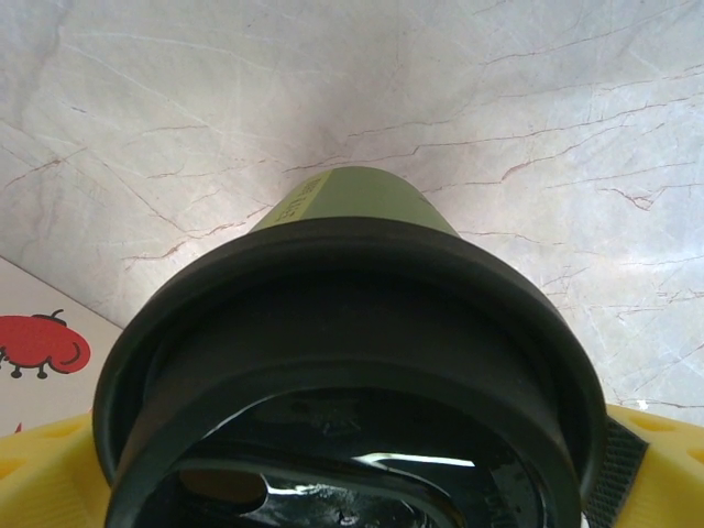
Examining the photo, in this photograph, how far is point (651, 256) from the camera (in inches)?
6.84

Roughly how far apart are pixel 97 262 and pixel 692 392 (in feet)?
0.912

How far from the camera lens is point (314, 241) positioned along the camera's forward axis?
60mm

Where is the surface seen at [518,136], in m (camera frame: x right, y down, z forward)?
(0.062, -0.046, 0.155)

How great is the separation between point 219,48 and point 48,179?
8.7 centimetres

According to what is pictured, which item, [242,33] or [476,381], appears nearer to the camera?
[476,381]

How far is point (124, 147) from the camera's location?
0.162 metres

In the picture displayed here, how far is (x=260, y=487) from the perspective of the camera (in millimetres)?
67

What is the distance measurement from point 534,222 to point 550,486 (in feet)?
0.418

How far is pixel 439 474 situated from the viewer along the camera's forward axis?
0.205 feet

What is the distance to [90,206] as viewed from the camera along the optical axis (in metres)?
0.173

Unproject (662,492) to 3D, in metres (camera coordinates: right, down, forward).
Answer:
(0.048, 0.035, 0.066)

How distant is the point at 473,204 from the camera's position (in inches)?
6.57

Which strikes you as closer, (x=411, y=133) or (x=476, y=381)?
(x=476, y=381)

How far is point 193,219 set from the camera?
0.174 metres

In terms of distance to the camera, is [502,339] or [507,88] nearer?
[502,339]

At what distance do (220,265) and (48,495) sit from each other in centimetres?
4.6
